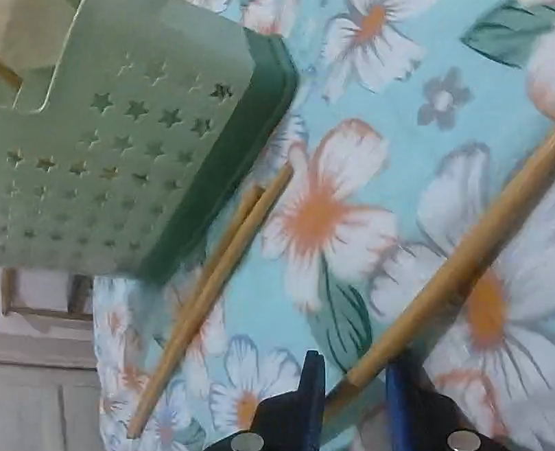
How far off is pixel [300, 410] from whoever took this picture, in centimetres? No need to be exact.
9 centimetres
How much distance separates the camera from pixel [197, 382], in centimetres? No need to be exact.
20 centimetres
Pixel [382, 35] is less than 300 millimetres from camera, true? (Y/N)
Y
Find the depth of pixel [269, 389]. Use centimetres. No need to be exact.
15 centimetres
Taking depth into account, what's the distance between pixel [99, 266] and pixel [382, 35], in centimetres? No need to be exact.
21 centimetres
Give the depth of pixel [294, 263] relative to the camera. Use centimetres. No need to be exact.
15 centimetres
